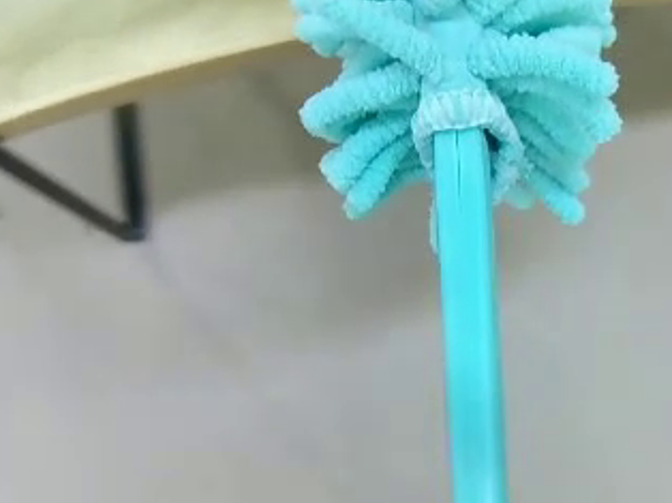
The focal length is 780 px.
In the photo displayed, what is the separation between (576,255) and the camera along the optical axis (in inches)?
14.63

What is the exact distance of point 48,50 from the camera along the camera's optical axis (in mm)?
252

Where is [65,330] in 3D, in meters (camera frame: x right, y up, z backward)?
(-0.146, -0.039, -0.401)

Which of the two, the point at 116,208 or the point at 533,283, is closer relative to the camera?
the point at 533,283

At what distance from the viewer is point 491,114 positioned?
0.133 m

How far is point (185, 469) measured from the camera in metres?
0.376

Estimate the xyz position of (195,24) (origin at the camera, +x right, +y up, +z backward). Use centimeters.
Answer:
(-4.6, 7.4, -24.5)

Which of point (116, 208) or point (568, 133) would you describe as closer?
point (568, 133)

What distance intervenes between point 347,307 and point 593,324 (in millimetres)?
121

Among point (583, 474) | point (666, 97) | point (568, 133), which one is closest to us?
point (568, 133)

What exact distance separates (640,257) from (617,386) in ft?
0.216

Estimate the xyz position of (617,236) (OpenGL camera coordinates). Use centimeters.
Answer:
(13.9, 0.9, -37.1)

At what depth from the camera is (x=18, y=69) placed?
0.252 meters

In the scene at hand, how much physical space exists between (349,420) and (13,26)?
0.765 ft

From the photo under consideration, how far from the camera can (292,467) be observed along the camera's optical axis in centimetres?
36.9

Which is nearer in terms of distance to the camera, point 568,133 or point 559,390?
point 568,133

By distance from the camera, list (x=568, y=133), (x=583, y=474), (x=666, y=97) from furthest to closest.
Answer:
(x=666, y=97) > (x=583, y=474) > (x=568, y=133)

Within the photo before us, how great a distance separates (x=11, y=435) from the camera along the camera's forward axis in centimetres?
39.3

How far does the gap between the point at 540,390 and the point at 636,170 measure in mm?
124

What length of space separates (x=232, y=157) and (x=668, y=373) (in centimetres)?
24.9

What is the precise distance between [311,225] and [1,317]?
0.182m

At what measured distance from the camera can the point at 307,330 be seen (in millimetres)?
382

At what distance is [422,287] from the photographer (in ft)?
1.243
